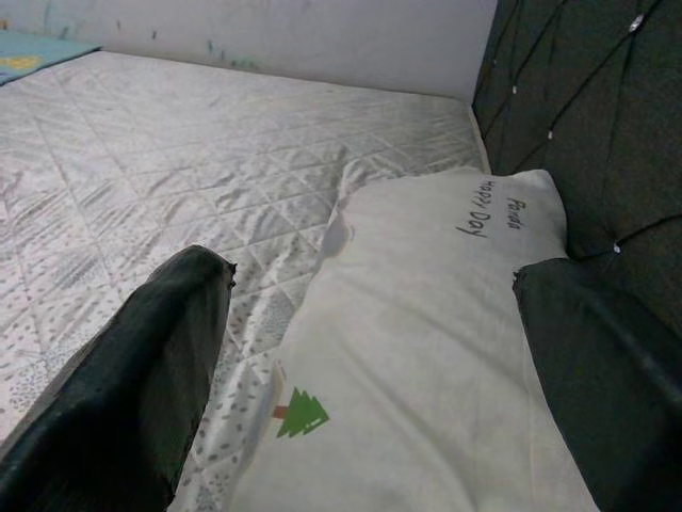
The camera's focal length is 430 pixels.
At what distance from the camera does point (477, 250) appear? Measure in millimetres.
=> Maybe 422 millimetres.
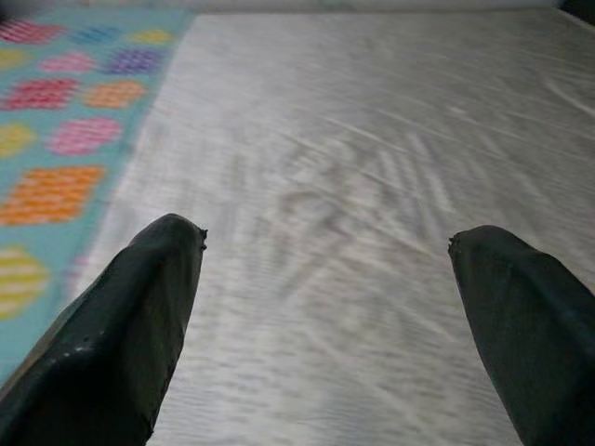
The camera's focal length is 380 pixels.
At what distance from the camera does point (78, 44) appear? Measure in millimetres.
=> Maybe 982 millimetres.
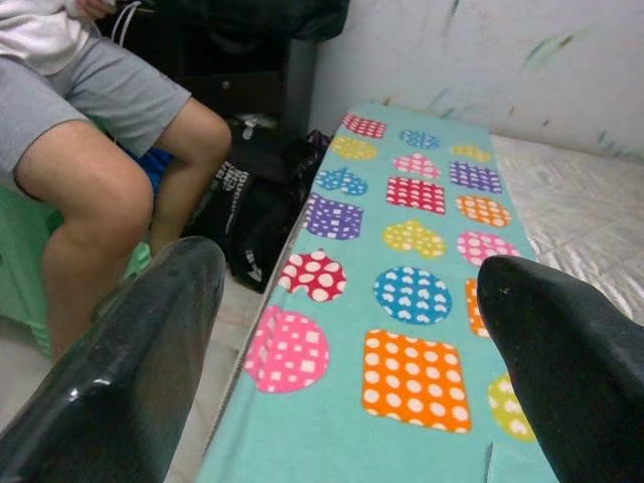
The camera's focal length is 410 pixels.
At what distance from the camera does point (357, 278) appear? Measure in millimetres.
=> Maybe 672 millimetres.
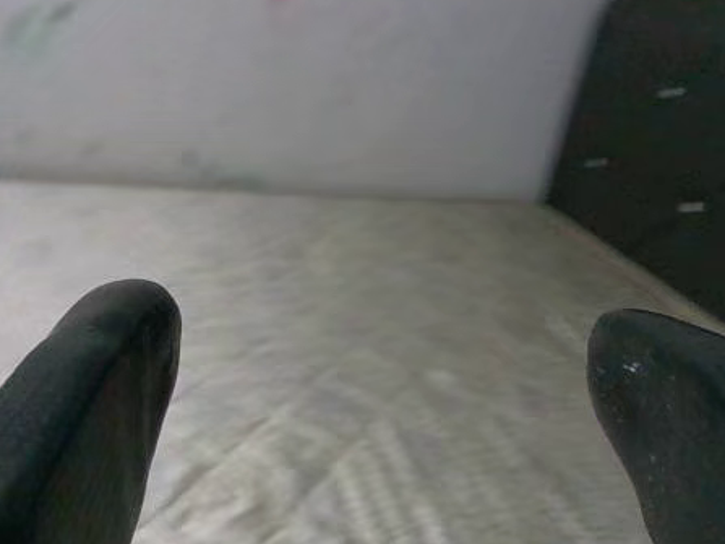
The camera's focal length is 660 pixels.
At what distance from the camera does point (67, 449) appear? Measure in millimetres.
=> Maybe 63 millimetres.
